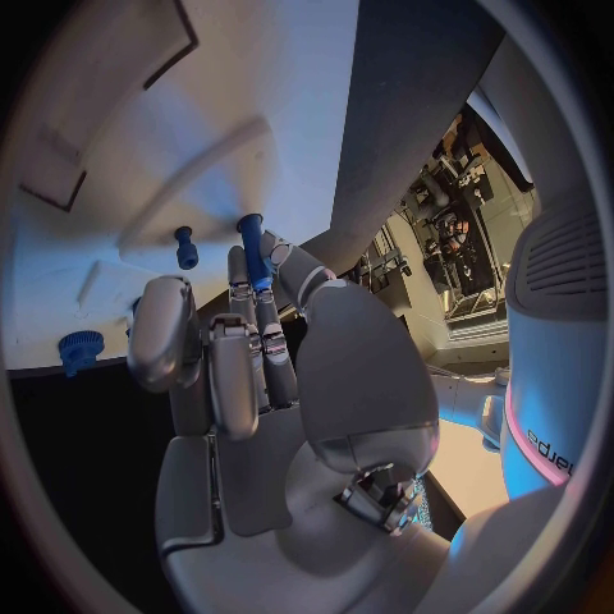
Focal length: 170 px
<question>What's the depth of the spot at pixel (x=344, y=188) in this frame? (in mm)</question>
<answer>Roughly 162 mm.</answer>
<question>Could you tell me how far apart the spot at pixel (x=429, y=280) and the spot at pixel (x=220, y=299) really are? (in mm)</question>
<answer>Roughly 3739 mm.</answer>
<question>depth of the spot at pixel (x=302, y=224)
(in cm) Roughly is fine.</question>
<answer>Roughly 18 cm.</answer>
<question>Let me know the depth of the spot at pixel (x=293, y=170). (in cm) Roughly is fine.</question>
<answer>Roughly 11 cm.</answer>
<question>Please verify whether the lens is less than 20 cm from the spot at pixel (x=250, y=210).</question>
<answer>Yes.</answer>
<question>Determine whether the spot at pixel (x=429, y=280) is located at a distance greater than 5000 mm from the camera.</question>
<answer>No.</answer>
